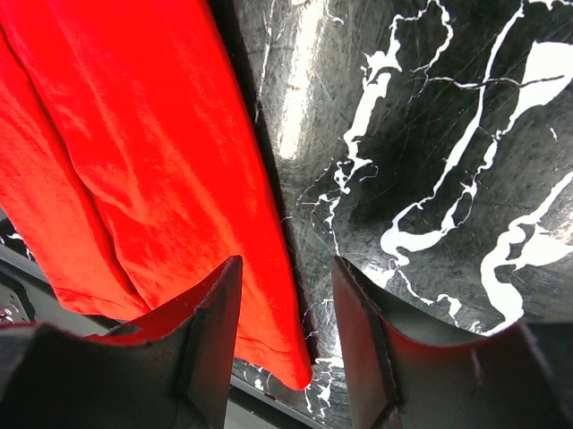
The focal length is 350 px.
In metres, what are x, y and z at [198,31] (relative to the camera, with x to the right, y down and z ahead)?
(-0.034, -0.069, 0.129)

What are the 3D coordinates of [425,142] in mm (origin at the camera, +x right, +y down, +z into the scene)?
(48, -27, 124)

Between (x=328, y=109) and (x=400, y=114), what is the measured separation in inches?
1.05

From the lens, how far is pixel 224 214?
172 millimetres

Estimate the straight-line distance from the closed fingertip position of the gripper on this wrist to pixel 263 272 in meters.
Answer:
0.035

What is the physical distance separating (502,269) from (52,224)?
283 mm

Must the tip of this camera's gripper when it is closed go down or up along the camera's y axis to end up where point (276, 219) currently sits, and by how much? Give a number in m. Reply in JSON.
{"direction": "up", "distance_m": 0.019}

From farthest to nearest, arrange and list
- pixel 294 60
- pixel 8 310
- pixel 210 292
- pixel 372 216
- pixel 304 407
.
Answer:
pixel 8 310
pixel 304 407
pixel 372 216
pixel 294 60
pixel 210 292

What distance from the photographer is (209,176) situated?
0.539 ft

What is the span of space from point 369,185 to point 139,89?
0.351 feet

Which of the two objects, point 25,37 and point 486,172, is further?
point 25,37

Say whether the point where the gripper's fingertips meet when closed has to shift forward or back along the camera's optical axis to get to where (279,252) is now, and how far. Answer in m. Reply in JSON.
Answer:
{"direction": "forward", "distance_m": 0.024}

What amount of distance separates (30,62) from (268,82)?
12.7cm

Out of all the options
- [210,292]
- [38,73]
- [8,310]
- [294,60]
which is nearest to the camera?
[210,292]

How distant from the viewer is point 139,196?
0.192 meters

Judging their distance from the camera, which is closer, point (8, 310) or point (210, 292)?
point (210, 292)

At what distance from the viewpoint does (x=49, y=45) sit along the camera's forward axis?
163 millimetres

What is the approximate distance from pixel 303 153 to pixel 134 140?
0.281ft

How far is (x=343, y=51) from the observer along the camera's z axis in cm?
11.9

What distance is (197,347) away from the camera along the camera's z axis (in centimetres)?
7.9

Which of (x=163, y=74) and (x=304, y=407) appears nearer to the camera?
(x=163, y=74)

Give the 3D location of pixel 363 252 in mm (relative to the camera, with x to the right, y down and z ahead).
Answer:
(33, 16, 160)

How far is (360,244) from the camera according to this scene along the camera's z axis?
0.158m

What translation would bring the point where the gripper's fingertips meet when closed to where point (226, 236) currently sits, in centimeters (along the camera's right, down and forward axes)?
(-3.1, -1.0, 3.1)

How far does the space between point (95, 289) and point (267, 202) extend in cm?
19.7

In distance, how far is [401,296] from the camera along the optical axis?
16.4 centimetres

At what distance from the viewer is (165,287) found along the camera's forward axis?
0.228 metres
